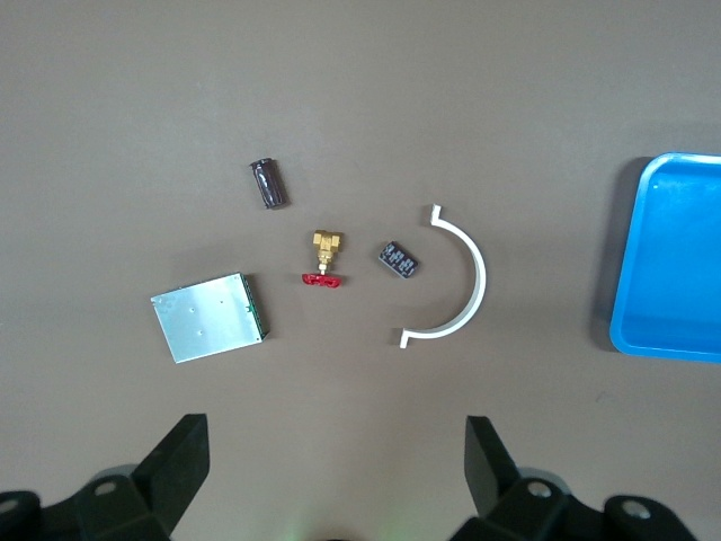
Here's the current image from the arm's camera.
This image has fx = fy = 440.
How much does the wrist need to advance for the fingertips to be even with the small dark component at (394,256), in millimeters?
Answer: about 415 millimeters
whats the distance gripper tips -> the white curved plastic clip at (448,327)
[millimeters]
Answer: about 444 millimeters
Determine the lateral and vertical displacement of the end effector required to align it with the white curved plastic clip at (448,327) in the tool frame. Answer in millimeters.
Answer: 124 millimeters to the right, 45 millimeters down
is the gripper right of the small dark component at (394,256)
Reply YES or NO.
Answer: NO
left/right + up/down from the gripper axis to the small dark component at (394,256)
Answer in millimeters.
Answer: 50 millimeters to the right, 51 millimeters up
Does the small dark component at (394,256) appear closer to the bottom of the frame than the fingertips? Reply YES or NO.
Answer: NO
